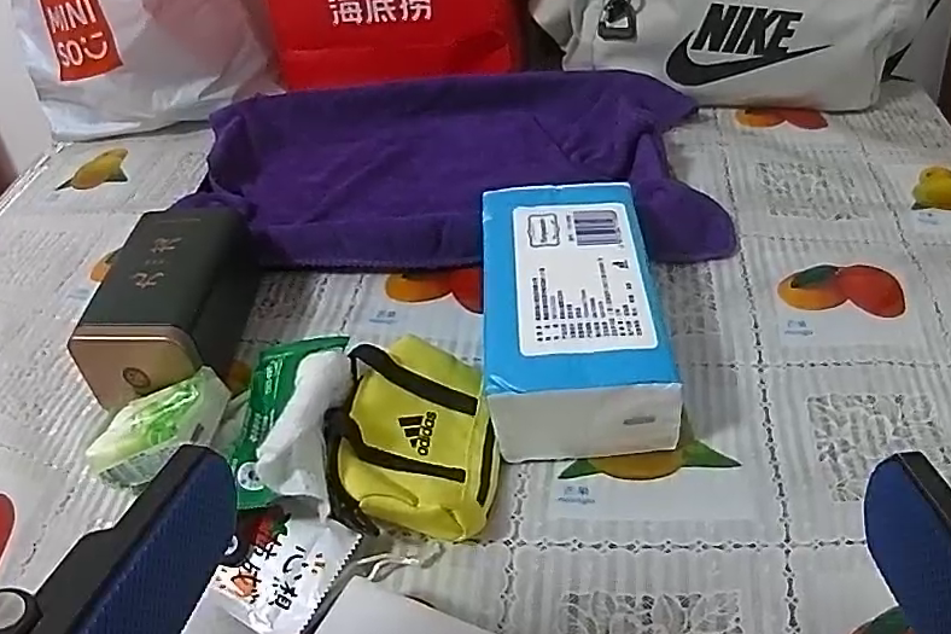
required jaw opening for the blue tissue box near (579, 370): 8.5cm.
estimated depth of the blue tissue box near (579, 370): 33.0cm.
